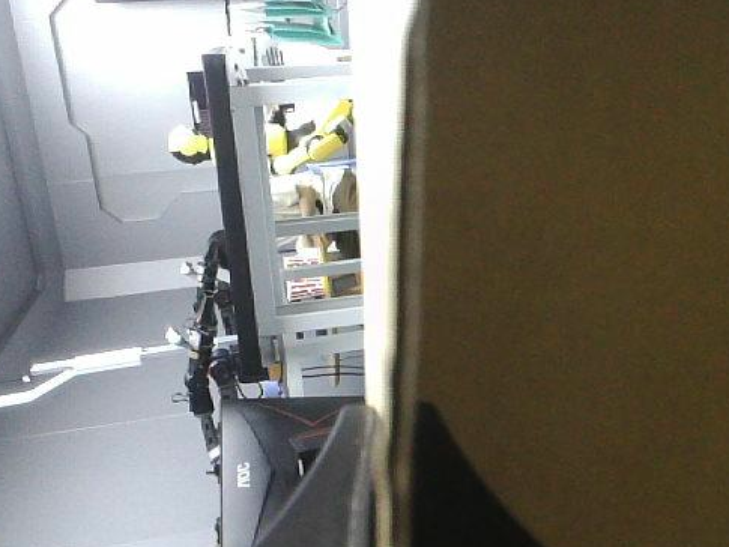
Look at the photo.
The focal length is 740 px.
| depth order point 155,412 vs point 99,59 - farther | point 99,59 |
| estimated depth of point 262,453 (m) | 1.64 |
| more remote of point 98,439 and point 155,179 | point 155,179 |
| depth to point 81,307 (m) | 5.17 |
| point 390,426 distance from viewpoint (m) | 0.11 |
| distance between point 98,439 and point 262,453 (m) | 2.53 |
